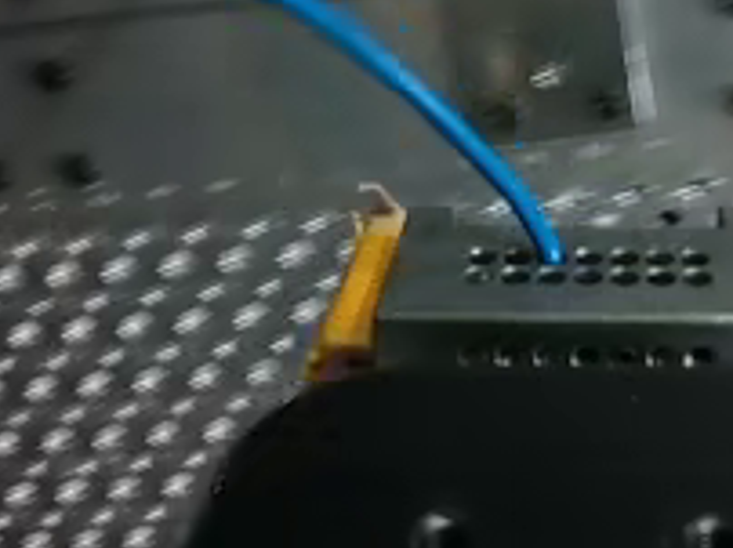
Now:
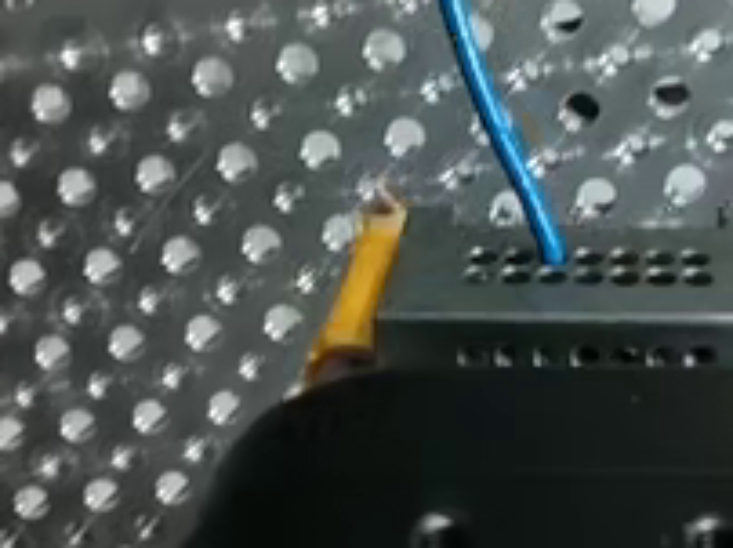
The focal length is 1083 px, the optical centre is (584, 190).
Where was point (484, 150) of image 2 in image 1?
hidden
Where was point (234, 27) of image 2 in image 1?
[252, 230]
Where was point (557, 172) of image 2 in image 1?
hidden
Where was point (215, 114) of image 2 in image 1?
[235, 286]
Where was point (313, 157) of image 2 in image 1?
[302, 318]
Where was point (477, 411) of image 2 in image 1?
on the gripper
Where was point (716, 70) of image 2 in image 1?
hidden
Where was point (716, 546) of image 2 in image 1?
on the gripper
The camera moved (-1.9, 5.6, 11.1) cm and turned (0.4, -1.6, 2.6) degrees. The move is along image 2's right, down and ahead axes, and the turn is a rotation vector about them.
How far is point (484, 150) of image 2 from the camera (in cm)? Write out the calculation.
In image 1: hidden, so can't triangulate
Depth ≈ 24.4 cm
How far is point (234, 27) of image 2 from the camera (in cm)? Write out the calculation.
In image 1: (252, 230)
Lens distortion: small
With the camera's turn undone = (252, 230) rotated by (-0.4, 1.6, -2.6) degrees = (287, 251)
Shift in y = 251 - 27 = 224 px
Pixels from centre = 251 - 190 = 61 px
Depth = (focal length * move down - pixels from centre * move ahead) / shift = (1083 * 5.6 - 61 * 11.1) / 224 = (6064.8 - 677.1) / 224 = 5387.7 / 224 = 24.1 cm
